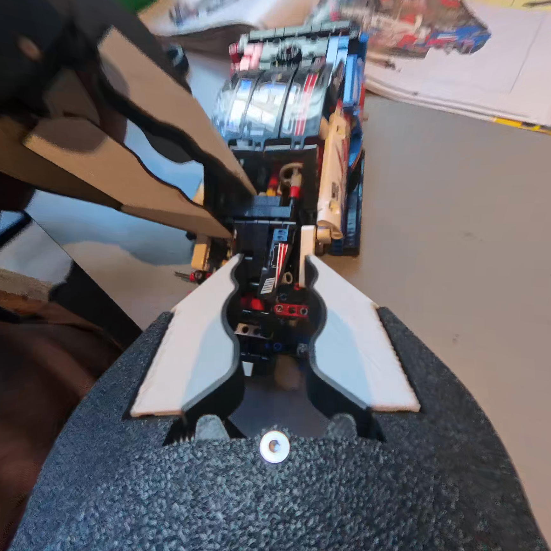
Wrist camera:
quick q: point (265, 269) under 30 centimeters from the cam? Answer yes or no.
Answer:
yes
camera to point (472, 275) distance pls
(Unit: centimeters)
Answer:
18
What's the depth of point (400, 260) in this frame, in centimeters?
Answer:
19
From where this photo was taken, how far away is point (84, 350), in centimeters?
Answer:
25
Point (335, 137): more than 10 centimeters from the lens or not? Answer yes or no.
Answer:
yes
